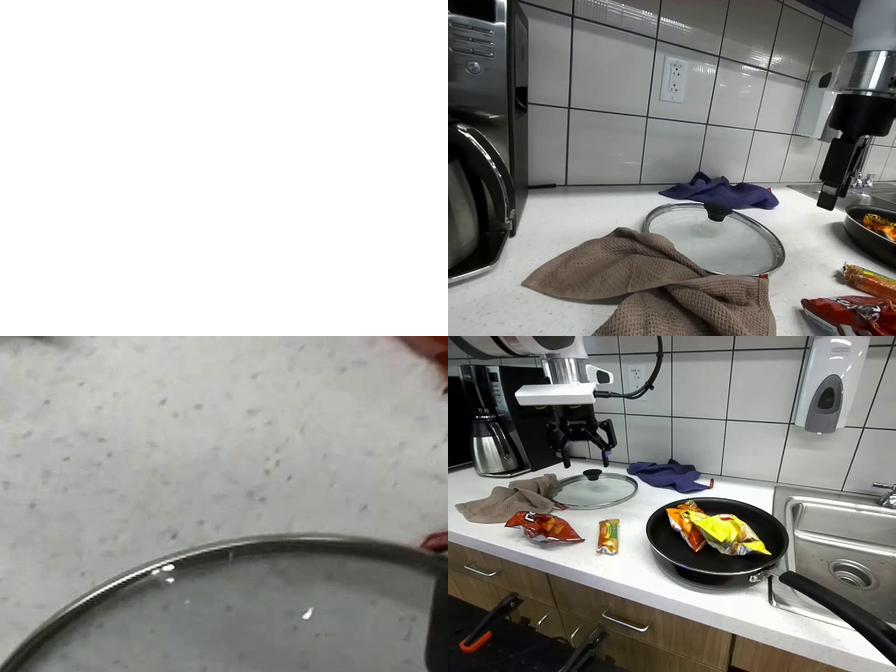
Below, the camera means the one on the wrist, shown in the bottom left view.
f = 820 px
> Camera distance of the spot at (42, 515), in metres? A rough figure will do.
0.29 metres
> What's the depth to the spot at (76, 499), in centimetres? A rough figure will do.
29 centimetres
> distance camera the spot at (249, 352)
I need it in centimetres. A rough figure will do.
29 centimetres
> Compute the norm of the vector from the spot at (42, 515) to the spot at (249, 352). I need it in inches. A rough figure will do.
4 inches
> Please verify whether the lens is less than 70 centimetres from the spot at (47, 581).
yes
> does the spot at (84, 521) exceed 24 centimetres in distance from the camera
yes
